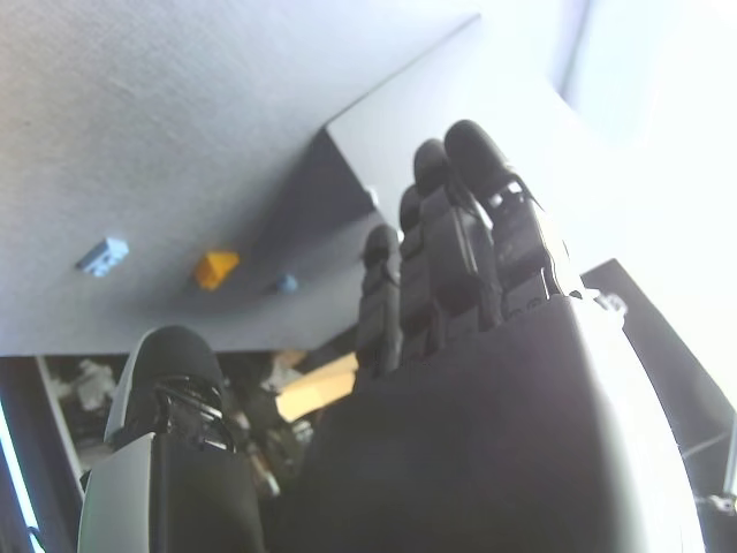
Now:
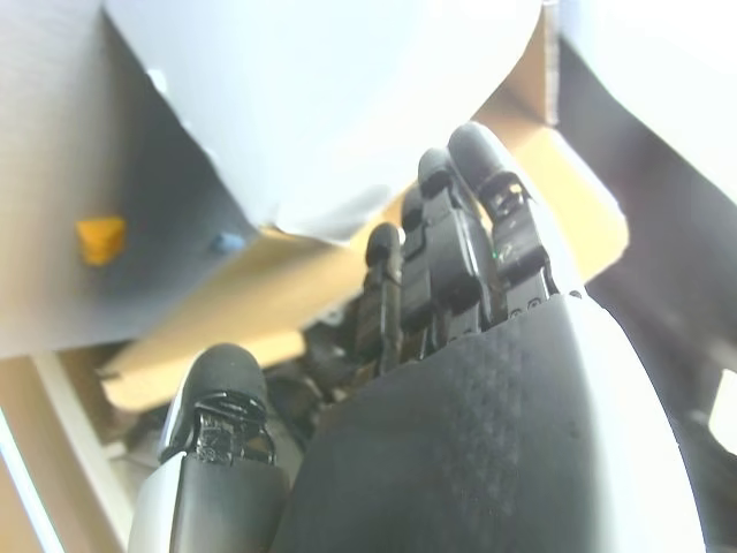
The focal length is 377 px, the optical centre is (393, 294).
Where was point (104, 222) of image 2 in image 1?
[227, 256]
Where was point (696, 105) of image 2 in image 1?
[653, 250]
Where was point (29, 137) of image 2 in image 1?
[227, 192]
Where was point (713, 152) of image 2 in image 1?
[660, 283]
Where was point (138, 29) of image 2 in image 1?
[361, 156]
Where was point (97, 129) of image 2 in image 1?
[268, 194]
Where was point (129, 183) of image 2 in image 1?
[259, 231]
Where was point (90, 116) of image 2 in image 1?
[270, 185]
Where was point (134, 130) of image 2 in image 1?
[288, 198]
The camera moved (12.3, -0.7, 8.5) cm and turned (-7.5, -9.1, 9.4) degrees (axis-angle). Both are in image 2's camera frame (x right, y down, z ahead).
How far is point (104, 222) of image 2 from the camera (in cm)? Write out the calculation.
Match in image 1: (227, 256)
Lens distortion: small
Without the rotation = (227, 256) rotated by (7.5, 9.1, -9.4) degrees = (284, 231)
Shift in x = 284 - 104 = 180 px
Pixels from centre = 284 - 393 = -109 px
Depth = (focal length * move right - pixels from centre * move ahead) / shift = (377 * 12.3 - (-109) * 8.5) / 180 = (4637.1 - (-926.5)) / 180 = 5563.6 / 180 = 30.9 cm
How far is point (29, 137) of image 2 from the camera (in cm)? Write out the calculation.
Match in image 1: (227, 192)
Lens distortion: too large to triangulate
Depth: about 22.4 cm
